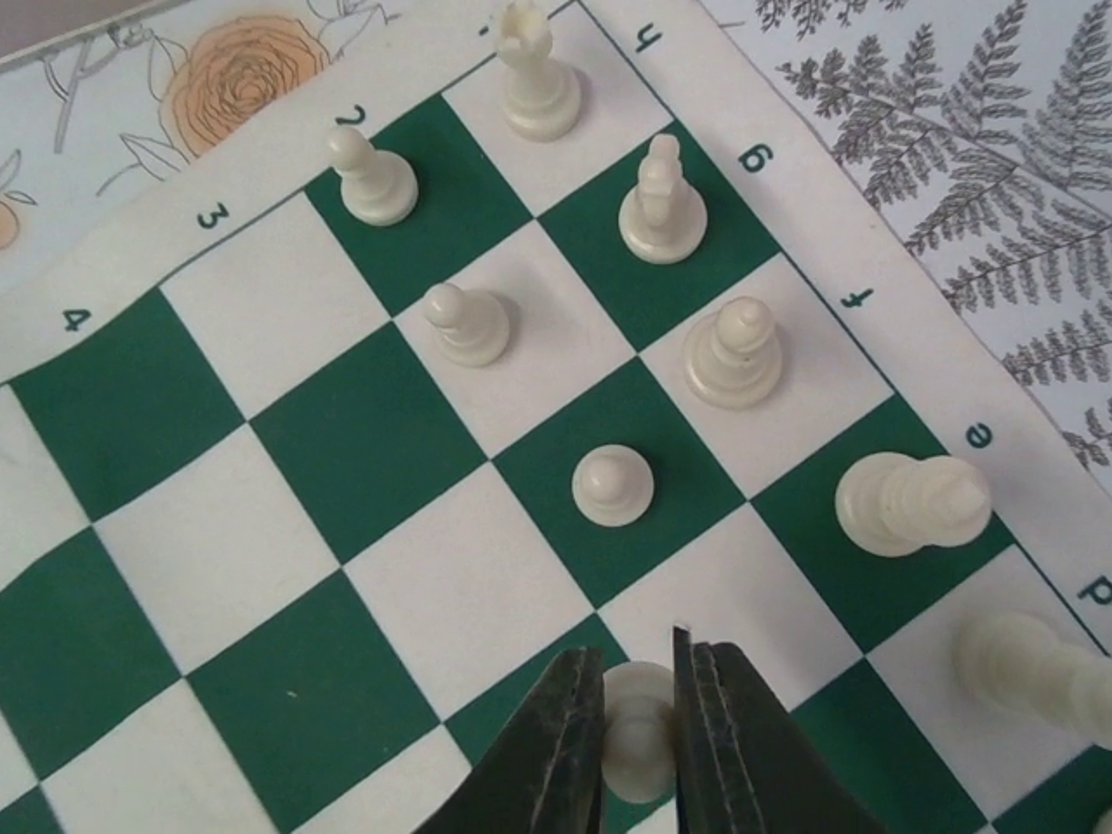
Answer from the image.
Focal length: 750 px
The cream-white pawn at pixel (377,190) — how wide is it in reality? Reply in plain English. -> 2.0 cm or so.
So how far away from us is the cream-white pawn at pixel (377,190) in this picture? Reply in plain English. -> 15.3 cm or so.
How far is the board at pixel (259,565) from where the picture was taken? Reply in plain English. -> I'd say 15.1 cm.
